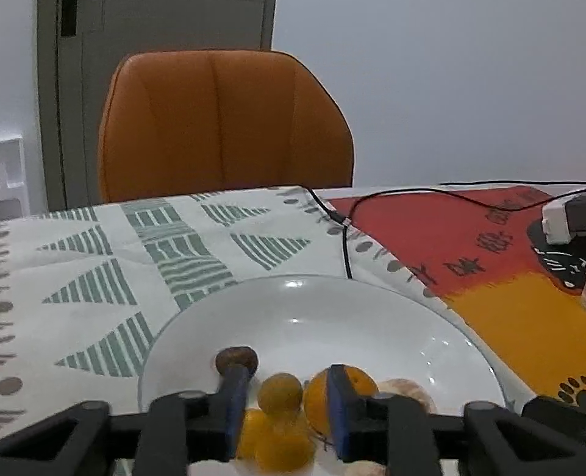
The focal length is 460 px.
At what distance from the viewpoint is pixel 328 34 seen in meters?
1.344

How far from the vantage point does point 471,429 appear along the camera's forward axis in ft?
0.278

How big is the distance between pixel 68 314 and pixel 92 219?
0.169 meters

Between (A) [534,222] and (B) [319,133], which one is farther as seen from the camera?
(B) [319,133]

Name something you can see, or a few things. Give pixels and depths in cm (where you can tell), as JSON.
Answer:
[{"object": "chair", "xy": [227, 124], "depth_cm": 79.5}, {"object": "plate", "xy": [416, 300]}, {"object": "small orange fruit", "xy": [282, 450], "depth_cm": 20.6}]

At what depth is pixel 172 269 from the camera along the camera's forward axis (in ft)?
1.231

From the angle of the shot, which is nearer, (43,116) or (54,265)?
(54,265)

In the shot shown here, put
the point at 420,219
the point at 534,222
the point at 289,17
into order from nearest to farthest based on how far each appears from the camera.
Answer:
the point at 420,219 < the point at 534,222 < the point at 289,17

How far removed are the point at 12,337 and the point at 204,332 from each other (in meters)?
0.146

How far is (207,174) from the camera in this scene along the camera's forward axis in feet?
2.558

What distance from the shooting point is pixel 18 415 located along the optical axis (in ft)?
0.721

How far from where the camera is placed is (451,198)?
639mm

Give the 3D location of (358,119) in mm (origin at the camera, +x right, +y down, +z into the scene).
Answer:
(190, -348, 1292)

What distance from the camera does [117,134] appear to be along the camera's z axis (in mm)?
628

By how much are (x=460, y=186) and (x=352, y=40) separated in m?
0.755

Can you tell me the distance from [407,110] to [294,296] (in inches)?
36.30

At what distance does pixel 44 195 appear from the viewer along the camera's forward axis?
4.946 feet

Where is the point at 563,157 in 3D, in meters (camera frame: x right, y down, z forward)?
(0.509, -0.159, 0.739)
